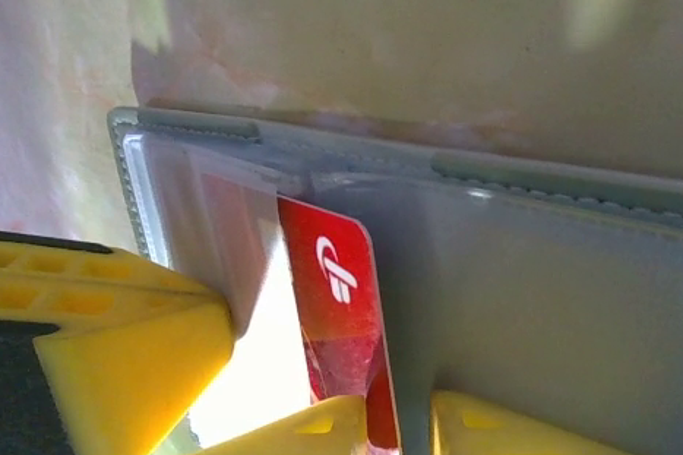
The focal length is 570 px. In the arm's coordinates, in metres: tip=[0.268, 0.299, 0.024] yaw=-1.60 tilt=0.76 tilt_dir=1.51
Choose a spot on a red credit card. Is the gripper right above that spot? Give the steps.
Red credit card: at (329, 246)
Going straight down, the gripper lands at: (398, 419)
Offset right in the picture ≈ -0.014 m
Offset up in the picture ≈ 0.028 m
Picture right, in the arm's axes = (cos(yaw), sin(yaw)) = (cos(-1.60), sin(-1.60)) = (-0.029, -1.000)
Picture up, in the arm's axes = (-sin(yaw), cos(yaw)) = (1.000, -0.029)
Move = offset right × picture right + offset up × picture up = -0.014 × (-0.029, -1.000) + 0.028 × (1.000, -0.029) = (0.028, 0.013) m
New position = tip + move = (0.268, 0.299) + (0.028, 0.013) = (0.296, 0.312) m
Distance to move = √(0.028² + 0.013²) = 0.031 m
Lined up (within 0.02 m)? 0.031 ≥ 0.02, so no
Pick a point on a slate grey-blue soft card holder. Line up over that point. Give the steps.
Slate grey-blue soft card holder: at (644, 313)
Going straight down, the gripper lands at: (398, 419)
Offset right in the picture ≈ 0.032 m
Offset up in the picture ≈ 0.030 m
Picture right, in the arm's axes = (cos(yaw), sin(yaw)) = (cos(-1.60), sin(-1.60)) = (-0.029, -1.000)
Picture up, in the arm's axes = (-sin(yaw), cos(yaw)) = (1.000, -0.029)
Move = offset right × picture right + offset up × picture up = 0.032 × (-0.029, -1.000) + 0.030 × (1.000, -0.029) = (0.029, -0.033) m
New position = tip + move = (0.268, 0.299) + (0.029, -0.033) = (0.297, 0.266) m
Distance to move = √(0.029² + (-0.033)²) = 0.044 m
Lined up before the move (within 0.02 m)? 0.044 ≥ 0.02, so no
